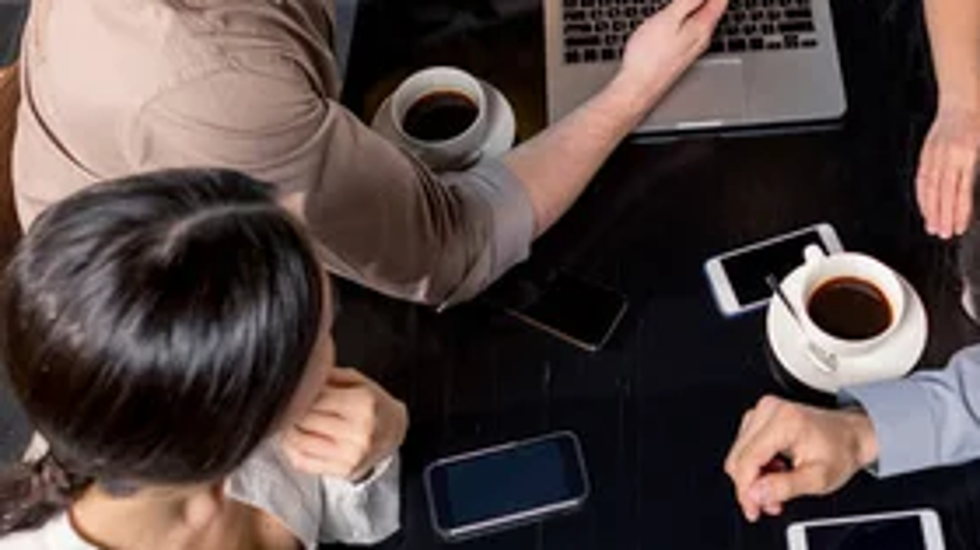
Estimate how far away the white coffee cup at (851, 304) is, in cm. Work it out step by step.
Opposite edges: (785, 305), (904, 305)
Actual span across the view ≈ 12.3 cm
Span in pixels = 904 − 785 = 119 px
Focal length ≈ 1570 px
Distance = focal length × actual span ÷ span in pixels = 1570 × 12.3 ÷ 119 = 162.3 cm
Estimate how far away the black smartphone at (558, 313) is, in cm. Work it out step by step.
Opposite edges: (507, 286), (617, 334)
Actual span across the view ≈ 12.5 cm
Span in pixels = √((617 − 507)² + (334 − 286)²) = 120 px
Distance = focal length × actual span ÷ span in pixels = 1570 × 12.5 ÷ 120 = 163.5 cm
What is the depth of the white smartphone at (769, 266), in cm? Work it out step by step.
Opposite edges: (708, 289), (840, 249)
Actual span across the view ≈ 14.6 cm
Span in pixels = √((840 − 708)² + (289 − 249)²) = 138 px
Distance = focal length × actual span ÷ span in pixels = 1570 × 14.6 ÷ 138 = 166.1 cm
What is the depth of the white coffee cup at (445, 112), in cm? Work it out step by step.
Opposite edges: (442, 67), (442, 171)
Actual span across the view ≈ 12.0 cm
Span in pixels = 171 − 67 = 104 px
Distance = focal length × actual span ÷ span in pixels = 1570 × 12.0 ÷ 104 = 181.2 cm
